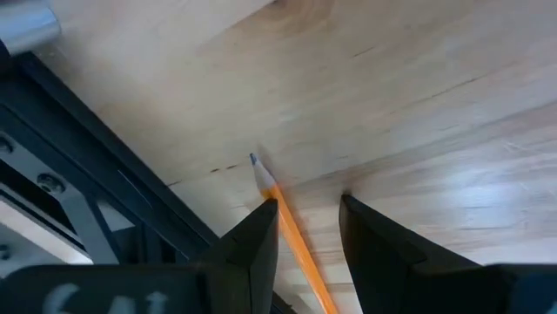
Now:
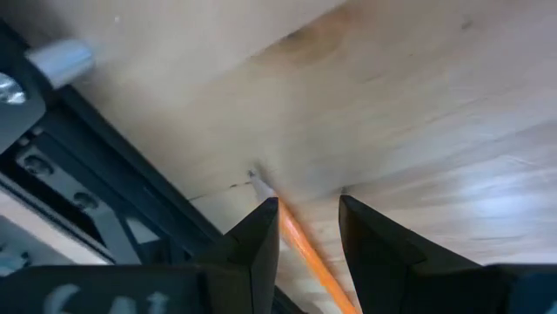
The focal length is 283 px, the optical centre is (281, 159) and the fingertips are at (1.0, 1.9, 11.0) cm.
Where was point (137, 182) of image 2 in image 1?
[110, 164]
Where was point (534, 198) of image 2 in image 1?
[525, 186]
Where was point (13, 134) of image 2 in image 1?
out of view
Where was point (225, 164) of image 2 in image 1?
[211, 145]
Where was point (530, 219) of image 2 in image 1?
[519, 208]
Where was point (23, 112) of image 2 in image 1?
out of view
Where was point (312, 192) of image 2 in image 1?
[304, 177]
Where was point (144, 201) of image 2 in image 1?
[117, 184]
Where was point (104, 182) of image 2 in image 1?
[73, 164]
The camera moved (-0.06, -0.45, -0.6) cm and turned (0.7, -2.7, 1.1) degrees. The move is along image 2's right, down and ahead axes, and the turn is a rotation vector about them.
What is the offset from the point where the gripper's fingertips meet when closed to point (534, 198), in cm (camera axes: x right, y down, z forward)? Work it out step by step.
Match in image 1: (525, 186)
Lens distortion: small
Without the rotation = (525, 186) rotated by (-0.7, 2.7, -1.1) degrees = (550, 186)
Parallax in x = 550 − 534 = 16 px
Pixels from centre = 550 − 281 = 269 px
Depth = (focal length × move right − pixels from centre × move ahead) ÷ parallax = (283 × (-0.06) − 269 × (-0.6)) ÷ 16 = (-16.98 − (-161.4)) ÷ 16 = 144.42 ÷ 16 = 9.0 cm
Right of the camera ≈ 8.2 cm
Down from the camera ≈ 1.2 cm
Offset = (right, down, depth) − fingertips = (8.2, 1.2, 9.0) − (1.0, 1.9, 11.0) = (7.2, -0.7, -2.0) cm
Would closing now pinch that exact spot? no
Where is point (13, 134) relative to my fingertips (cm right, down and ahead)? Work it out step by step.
Match in image 1: out of view, so can't triangulate
Estimated depth ≈ 10.2 cm
Right of the camera = (x − centre x) × depth ÷ focal length = (13 − 281) × 10.2 ÷ 283 = -9.7 cm
Down from the camera = (y − centre y) × depth ÷ focal length = (134 − 159) × 10.2 ÷ 283 = -0.9 cm
Offset = (right, down, depth) − fingertips = (-9.7, -0.9, 10.2) − (1.0, 1.9, 11.0) = (-10.7, -2.8, -0.8) cm
Would closing now pinch that exact spot? no
